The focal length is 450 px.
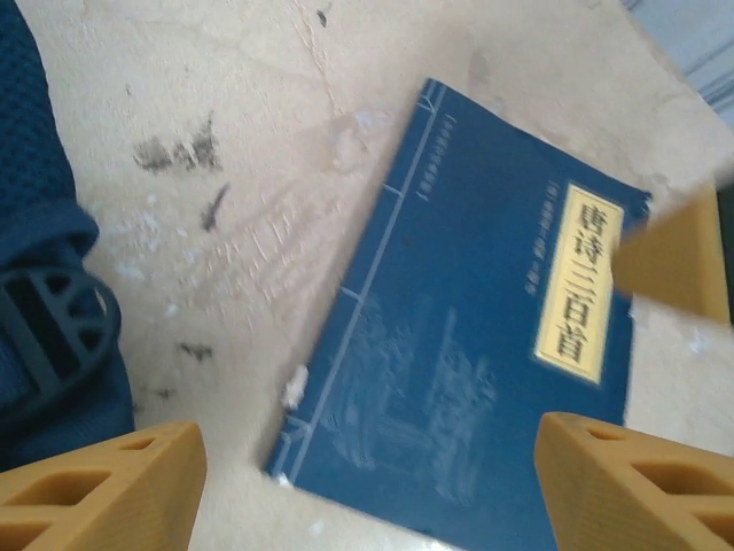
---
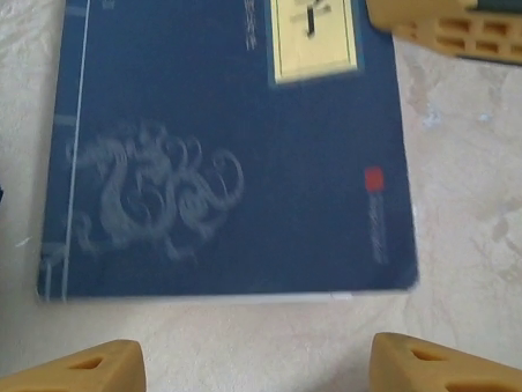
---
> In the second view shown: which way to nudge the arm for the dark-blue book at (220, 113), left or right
Left.
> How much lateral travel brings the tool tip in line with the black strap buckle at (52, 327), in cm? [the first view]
7.1 cm left.
